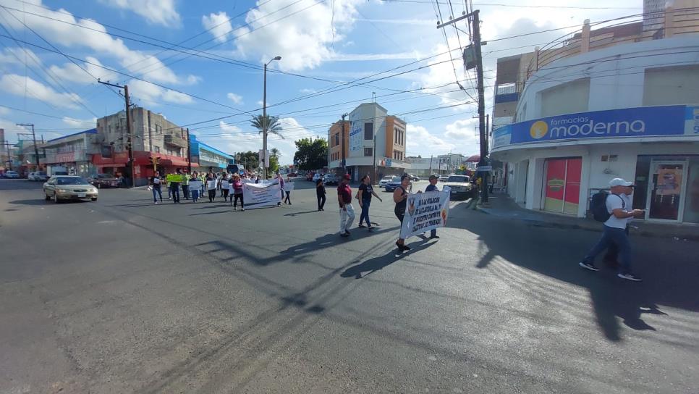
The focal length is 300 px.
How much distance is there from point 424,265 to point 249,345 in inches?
141

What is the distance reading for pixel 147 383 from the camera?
244 centimetres

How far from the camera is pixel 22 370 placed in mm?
2562

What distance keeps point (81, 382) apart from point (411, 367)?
2.76m

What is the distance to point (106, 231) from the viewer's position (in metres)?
8.41

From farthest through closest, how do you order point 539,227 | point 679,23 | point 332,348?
point 679,23 → point 539,227 → point 332,348

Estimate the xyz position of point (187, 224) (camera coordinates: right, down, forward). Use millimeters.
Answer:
(-5161, 866, 9492)

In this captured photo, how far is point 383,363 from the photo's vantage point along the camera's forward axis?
271 centimetres

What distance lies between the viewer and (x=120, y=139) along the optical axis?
38.0m

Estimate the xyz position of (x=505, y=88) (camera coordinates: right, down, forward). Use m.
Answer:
(17.79, -12.34, 33.94)

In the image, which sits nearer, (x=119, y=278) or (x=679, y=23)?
(x=119, y=278)

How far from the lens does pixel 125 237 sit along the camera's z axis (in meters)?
7.68

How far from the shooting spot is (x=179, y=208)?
536 inches

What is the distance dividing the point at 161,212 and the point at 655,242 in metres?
16.4

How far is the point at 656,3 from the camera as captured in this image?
46.4ft

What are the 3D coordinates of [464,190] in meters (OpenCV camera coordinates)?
(8.10, -0.48, 20.88)

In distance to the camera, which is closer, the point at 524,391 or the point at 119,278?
the point at 524,391

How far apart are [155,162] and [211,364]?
31998mm

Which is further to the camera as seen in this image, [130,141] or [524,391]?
[130,141]

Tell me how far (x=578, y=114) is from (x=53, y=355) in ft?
48.1

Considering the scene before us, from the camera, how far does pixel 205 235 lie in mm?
7918

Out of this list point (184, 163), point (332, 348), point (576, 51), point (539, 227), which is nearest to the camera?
point (332, 348)

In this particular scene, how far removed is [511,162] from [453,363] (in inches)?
979
